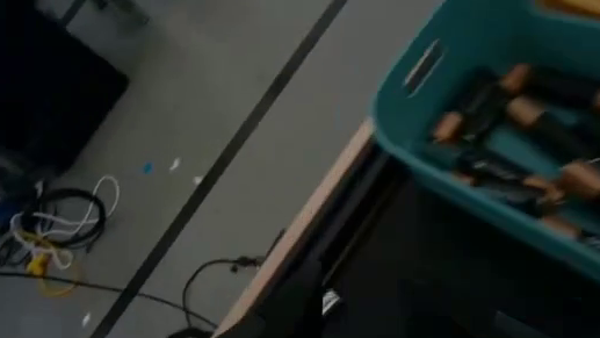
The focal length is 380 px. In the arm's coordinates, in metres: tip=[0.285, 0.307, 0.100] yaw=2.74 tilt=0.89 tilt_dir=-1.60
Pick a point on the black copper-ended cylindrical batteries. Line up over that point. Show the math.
Black copper-ended cylindrical batteries: pixel (585, 179)
Where the gripper would land: (422, 328)
Error right in the picture ≈ 0.083 m
Error up in the picture ≈ 0.056 m
Picture right, in the arm's axes = (cos(yaw), sin(yaw)) = (cos(2.74), sin(2.74)) = (-0.920, 0.391)
Picture up, in the arm's axes = (-sin(yaw), cos(yaw)) = (-0.391, -0.920)
Move = error right × picture right + error up × picture up = 0.083 × (-0.920, 0.391) + 0.056 × (-0.391, -0.920) = (-0.098, -0.019) m
Goal = tip + move = (0.285, 0.307) + (-0.098, -0.019) = (0.187, 0.288) m
Distance to move = √((-0.098)² + (-0.019)²) = 0.100 m
Lined up before the move (within 0.02 m)? 0.100 ≥ 0.02, so no
